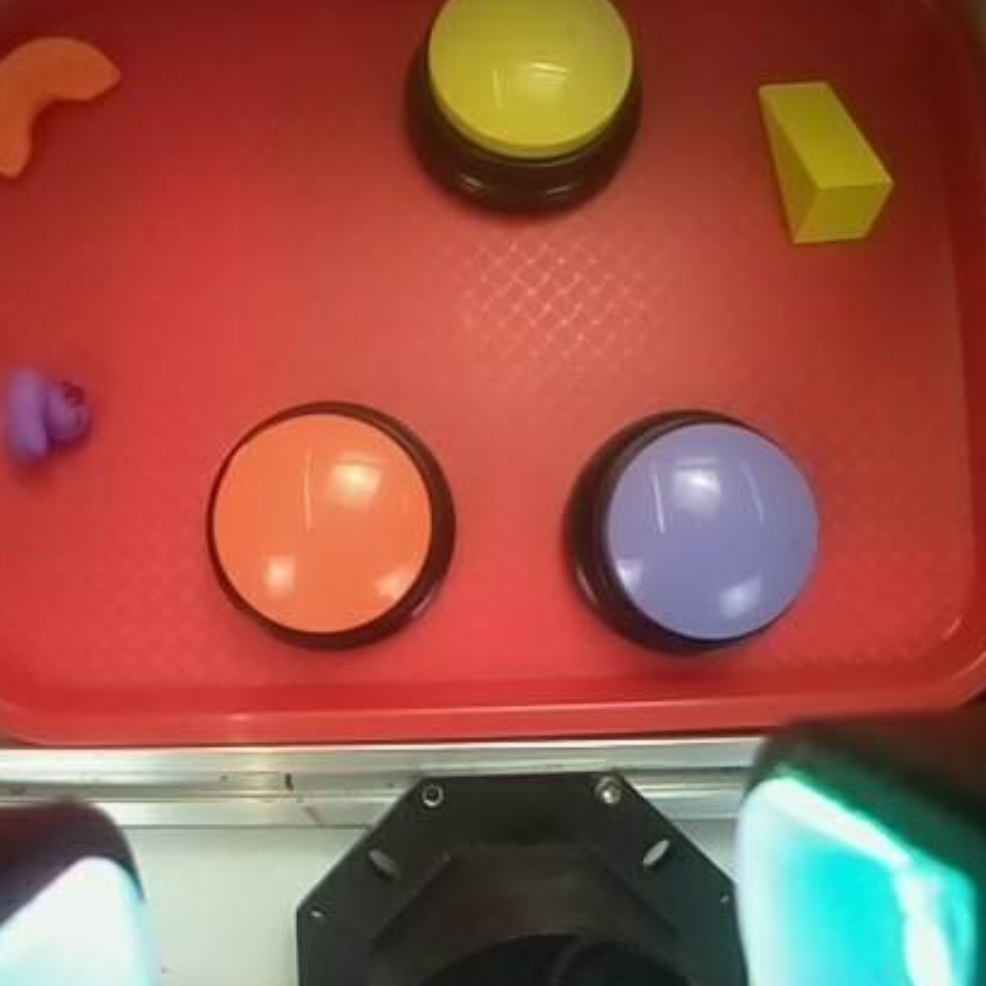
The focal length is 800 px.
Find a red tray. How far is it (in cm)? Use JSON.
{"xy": [225, 244], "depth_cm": 31.0}
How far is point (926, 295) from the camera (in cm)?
31.1
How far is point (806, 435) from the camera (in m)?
0.308
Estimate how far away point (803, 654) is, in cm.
30.3
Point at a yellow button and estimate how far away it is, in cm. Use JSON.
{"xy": [529, 47], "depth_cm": 27.6}
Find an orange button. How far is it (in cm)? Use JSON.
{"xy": [331, 505], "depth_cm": 26.5}
